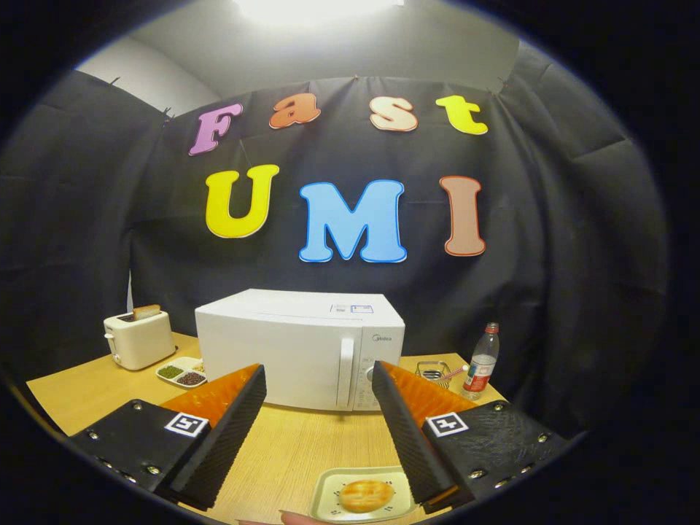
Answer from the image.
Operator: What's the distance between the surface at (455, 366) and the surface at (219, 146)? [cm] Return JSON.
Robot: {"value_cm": 127.6}
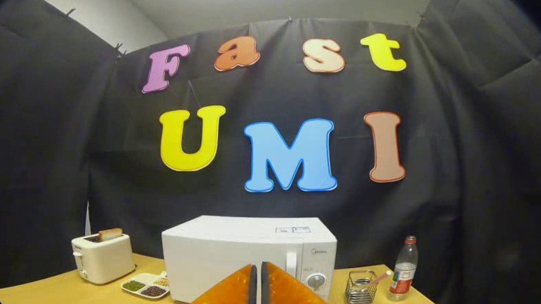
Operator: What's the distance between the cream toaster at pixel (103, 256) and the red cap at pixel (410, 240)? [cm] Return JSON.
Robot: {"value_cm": 87.6}
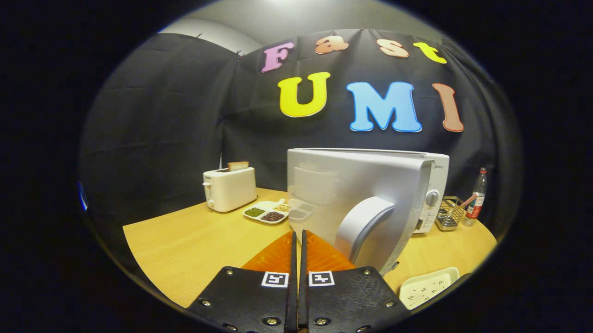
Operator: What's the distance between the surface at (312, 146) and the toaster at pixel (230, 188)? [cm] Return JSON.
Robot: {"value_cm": 43.6}
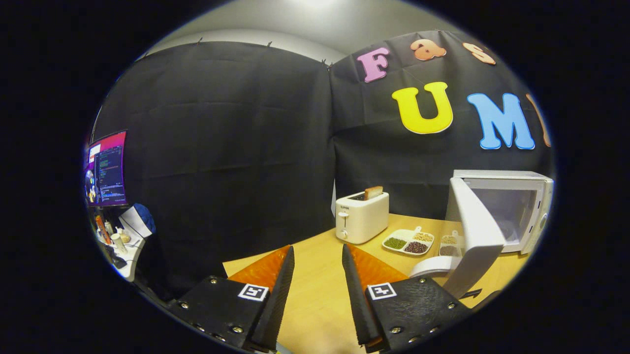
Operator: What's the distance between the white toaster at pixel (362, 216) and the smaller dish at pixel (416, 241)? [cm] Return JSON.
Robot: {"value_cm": 22.0}
